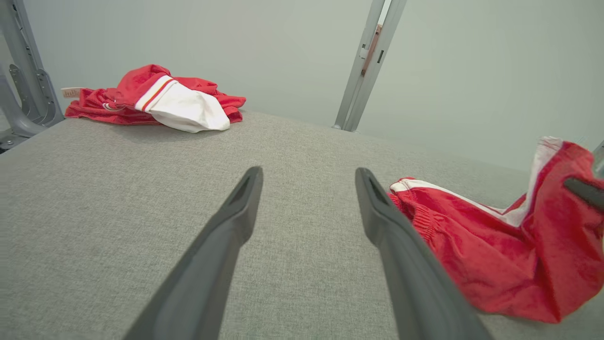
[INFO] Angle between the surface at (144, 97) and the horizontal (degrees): 28°
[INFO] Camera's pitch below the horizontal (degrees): 40°
